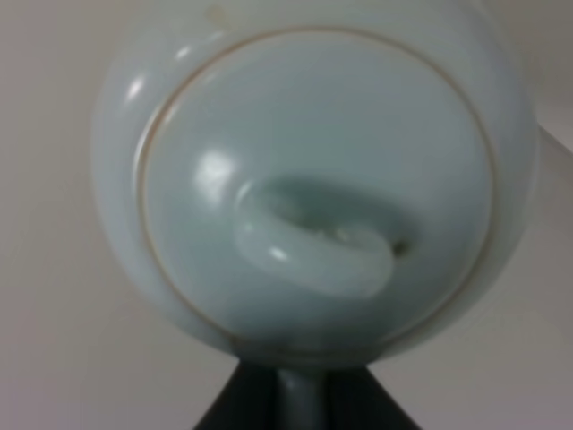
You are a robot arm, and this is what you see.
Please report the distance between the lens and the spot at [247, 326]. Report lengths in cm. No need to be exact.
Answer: The camera is 11 cm from the spot at [247, 326].
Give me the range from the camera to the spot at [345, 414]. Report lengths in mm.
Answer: Its depth is about 91 mm.
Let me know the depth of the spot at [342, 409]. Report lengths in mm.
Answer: Maybe 92 mm.
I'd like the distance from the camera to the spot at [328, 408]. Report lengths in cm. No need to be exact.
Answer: It's roughly 9 cm from the lens.
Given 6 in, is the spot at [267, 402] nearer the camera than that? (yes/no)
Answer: yes
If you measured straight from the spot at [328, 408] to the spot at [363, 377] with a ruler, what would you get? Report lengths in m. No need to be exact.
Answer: About 0.01 m, straight-line.
